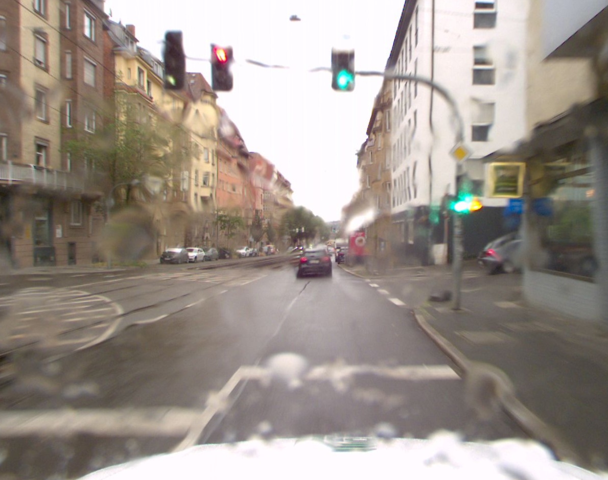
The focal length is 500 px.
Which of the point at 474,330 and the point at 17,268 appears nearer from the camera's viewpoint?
the point at 474,330

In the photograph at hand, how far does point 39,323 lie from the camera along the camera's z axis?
980 centimetres

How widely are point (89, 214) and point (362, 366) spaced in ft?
116

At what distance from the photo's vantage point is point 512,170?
11.2m

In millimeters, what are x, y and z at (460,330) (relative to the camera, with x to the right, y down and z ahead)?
(2714, 1539, 8369)

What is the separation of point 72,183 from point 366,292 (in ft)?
81.1

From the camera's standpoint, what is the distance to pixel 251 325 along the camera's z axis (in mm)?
9806

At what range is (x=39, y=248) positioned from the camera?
31.5m

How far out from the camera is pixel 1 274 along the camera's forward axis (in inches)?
1052

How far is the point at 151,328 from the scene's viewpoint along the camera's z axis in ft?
31.6

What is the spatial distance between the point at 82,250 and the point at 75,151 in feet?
24.6

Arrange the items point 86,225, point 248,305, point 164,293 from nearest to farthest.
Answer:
point 248,305 < point 164,293 < point 86,225

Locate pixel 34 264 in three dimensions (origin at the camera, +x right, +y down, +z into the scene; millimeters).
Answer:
(-16239, 1536, 30971)

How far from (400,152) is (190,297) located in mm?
25827

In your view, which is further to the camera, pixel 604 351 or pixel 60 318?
pixel 60 318

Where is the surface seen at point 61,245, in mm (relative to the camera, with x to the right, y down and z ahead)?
(-16048, 381, 33900)

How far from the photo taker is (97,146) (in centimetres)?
3040

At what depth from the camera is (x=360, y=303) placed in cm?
1306

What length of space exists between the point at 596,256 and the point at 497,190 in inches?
159

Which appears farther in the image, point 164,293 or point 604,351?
point 164,293

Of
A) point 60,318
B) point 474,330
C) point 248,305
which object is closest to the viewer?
point 474,330

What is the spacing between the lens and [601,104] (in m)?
6.63

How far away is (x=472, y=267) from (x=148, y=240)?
34.8 m
